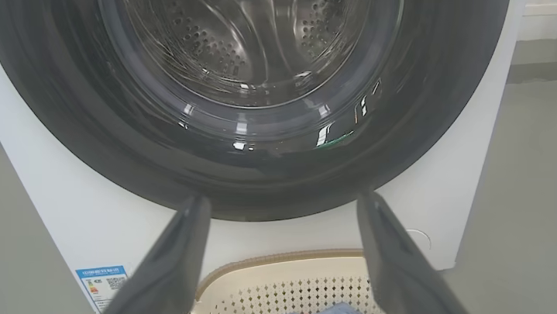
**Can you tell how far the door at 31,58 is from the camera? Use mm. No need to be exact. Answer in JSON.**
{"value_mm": 345}

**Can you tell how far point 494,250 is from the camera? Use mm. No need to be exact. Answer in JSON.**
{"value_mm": 652}

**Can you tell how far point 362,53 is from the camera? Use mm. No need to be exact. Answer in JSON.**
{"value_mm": 421}

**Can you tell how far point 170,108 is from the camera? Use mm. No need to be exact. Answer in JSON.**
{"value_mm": 424}

